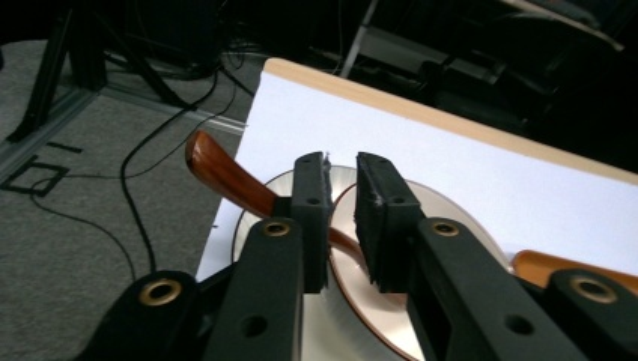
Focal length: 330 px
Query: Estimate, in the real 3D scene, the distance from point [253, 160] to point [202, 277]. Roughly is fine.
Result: 11 cm
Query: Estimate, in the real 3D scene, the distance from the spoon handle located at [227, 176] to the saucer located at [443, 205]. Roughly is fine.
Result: 15 cm
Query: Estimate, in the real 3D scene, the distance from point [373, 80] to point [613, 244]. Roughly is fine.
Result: 160 cm
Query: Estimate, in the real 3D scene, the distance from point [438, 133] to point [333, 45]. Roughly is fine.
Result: 151 cm
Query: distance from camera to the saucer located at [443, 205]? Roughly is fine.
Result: 21 cm
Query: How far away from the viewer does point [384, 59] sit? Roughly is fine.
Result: 166 cm
